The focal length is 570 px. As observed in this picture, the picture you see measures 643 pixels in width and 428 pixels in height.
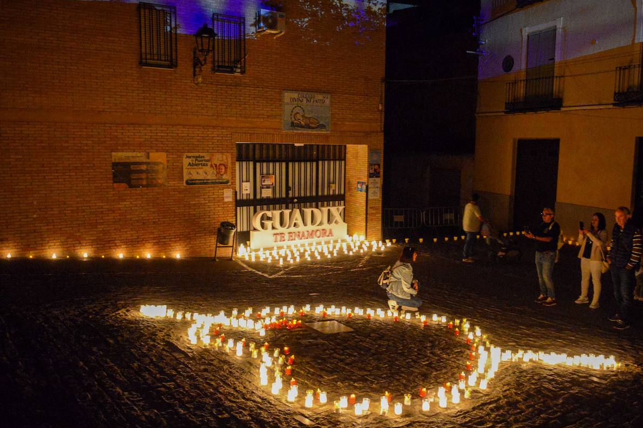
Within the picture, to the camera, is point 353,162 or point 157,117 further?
point 353,162

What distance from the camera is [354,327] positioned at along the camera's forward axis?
9.99 metres

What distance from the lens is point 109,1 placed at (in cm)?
1430

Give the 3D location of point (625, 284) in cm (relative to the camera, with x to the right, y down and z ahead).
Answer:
(533, 124, 992)

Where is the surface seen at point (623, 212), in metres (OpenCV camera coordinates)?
(5.30, -0.02, 9.94)

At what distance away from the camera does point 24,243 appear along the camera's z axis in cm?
1378

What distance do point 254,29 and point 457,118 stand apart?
13048mm

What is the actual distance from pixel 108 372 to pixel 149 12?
33.9ft

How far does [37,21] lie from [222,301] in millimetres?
7982

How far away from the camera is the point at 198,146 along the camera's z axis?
1589 centimetres

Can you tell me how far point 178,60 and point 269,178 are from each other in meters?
4.60

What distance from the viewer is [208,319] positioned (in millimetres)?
10140

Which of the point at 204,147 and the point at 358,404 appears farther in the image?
the point at 204,147

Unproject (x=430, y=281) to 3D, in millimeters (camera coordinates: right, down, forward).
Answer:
(2614, 1617, 13704)

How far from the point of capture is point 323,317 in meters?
10.6

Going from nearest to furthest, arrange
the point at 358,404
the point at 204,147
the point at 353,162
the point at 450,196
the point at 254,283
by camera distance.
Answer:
the point at 358,404, the point at 254,283, the point at 204,147, the point at 353,162, the point at 450,196

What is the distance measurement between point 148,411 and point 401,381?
10.7 feet

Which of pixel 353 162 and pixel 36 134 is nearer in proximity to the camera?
pixel 36 134

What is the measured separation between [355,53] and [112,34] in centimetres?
740

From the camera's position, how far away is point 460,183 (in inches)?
986

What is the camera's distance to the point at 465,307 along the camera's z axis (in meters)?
11.4

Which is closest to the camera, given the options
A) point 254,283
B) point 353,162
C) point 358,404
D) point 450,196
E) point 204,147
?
point 358,404

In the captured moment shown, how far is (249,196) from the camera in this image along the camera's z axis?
17.9m
